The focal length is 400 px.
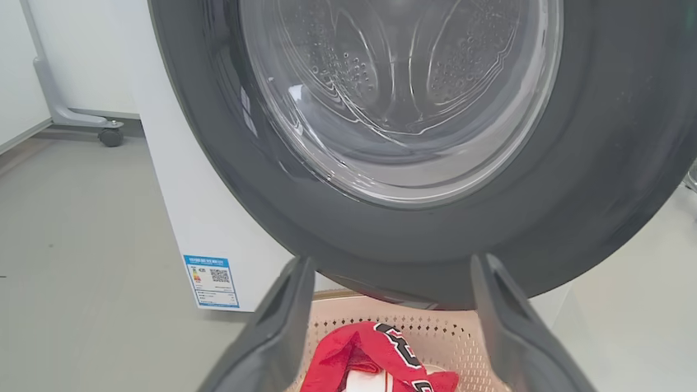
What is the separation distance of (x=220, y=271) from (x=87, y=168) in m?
0.614

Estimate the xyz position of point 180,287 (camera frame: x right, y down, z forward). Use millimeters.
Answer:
(-287, 160, 711)

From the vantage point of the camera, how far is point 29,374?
544 mm

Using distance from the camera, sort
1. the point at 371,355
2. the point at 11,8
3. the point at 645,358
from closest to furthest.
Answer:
the point at 371,355, the point at 645,358, the point at 11,8

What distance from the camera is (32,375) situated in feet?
1.780

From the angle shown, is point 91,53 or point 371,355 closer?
point 371,355

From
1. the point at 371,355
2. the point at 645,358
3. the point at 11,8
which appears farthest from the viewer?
the point at 11,8

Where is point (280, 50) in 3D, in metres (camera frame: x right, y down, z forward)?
(-0.068, -0.151, 0.436)

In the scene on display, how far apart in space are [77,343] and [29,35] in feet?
2.868

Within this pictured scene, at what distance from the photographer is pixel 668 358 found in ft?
2.282

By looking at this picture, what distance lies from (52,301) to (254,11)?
0.559 m

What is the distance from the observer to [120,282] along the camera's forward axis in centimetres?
70.5

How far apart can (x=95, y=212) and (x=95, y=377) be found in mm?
415

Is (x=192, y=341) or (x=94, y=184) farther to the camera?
(x=94, y=184)

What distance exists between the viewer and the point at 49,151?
1.088m

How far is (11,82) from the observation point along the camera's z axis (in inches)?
41.10

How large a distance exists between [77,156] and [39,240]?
369 millimetres

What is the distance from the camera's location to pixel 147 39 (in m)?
0.435

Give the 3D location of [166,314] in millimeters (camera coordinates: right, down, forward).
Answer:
(-290, 191, 661)

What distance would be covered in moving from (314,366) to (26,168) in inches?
36.69

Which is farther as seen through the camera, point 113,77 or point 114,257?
point 113,77

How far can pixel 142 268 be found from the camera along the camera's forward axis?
2.437ft

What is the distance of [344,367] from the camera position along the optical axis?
482 millimetres
